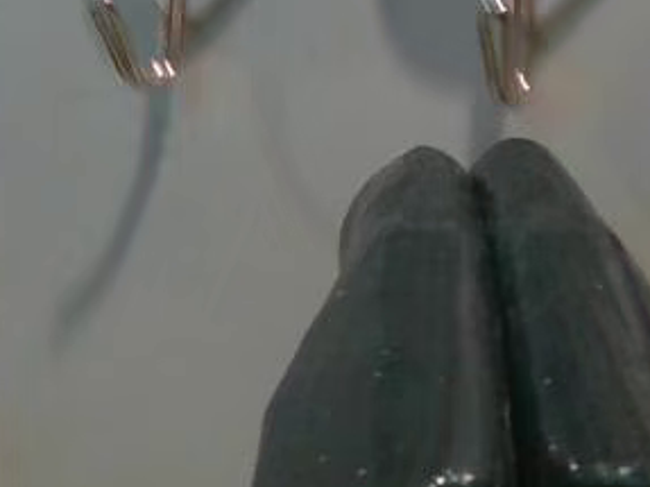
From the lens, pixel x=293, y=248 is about 5.8 inches away.
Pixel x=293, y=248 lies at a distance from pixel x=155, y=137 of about 1.2 inches.
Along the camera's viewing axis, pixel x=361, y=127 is 5.4 inches out.
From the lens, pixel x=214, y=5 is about 5.8 inches away.
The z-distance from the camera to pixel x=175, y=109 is 6.0 inches.
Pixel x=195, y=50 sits 5.9 inches from the camera.
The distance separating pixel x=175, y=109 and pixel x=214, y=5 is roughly 0.7 inches.
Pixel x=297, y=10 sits 5.5 inches from the camera.
